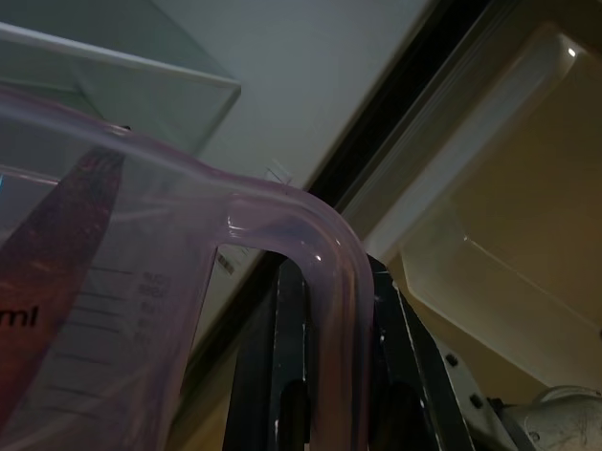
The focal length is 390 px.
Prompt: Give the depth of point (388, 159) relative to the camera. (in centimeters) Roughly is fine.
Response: approx. 32 centimeters

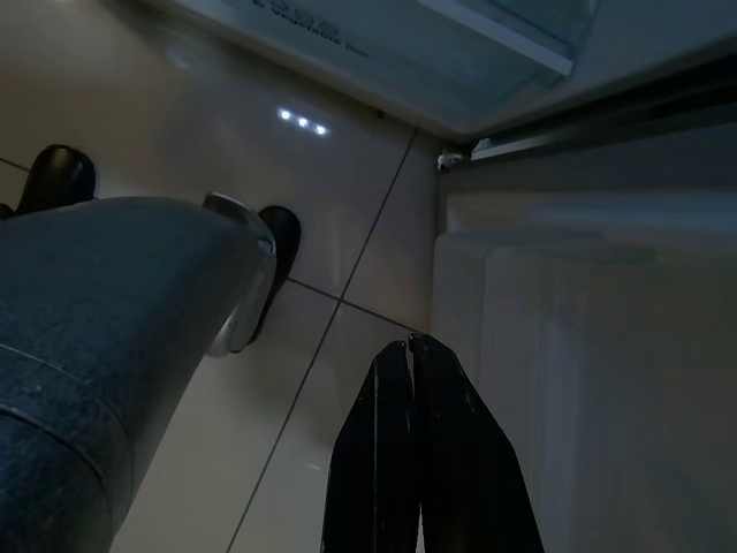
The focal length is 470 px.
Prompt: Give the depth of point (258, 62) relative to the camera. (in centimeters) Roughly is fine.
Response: approx. 58 centimeters

